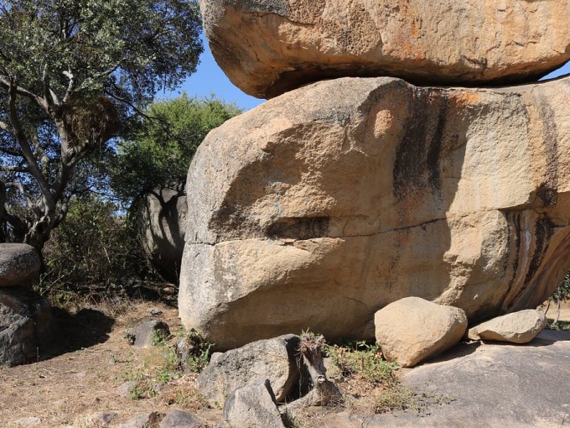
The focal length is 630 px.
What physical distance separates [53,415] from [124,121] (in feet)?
23.6

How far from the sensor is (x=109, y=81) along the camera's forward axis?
11.7 m

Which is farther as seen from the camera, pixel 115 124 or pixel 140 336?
pixel 115 124

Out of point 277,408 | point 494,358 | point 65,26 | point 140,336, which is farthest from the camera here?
point 65,26

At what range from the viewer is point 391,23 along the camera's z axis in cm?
697

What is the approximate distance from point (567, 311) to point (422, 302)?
1503 centimetres

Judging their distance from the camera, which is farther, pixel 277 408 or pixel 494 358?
pixel 494 358

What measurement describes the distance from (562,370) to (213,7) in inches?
200

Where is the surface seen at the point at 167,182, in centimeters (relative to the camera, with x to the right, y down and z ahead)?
(-239, -64, 1275)

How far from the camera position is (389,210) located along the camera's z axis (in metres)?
6.98

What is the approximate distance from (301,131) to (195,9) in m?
7.05

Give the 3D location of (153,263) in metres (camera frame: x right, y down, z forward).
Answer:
(-2.60, 0.99, 12.48)

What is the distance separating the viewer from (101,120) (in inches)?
439

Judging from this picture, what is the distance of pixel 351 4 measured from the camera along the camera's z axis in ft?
22.2

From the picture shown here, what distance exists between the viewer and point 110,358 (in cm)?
820

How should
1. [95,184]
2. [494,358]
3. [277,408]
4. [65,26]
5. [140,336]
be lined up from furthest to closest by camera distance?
[95,184], [65,26], [140,336], [494,358], [277,408]

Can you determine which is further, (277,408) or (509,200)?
(509,200)

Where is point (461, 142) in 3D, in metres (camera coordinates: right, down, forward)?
(2.01, -0.82, 7.22)

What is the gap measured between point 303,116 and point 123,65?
6087mm

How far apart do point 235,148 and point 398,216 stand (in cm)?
202

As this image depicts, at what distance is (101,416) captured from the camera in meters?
5.65

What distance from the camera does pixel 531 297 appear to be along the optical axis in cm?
819

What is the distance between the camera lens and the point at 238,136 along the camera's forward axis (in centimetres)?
637
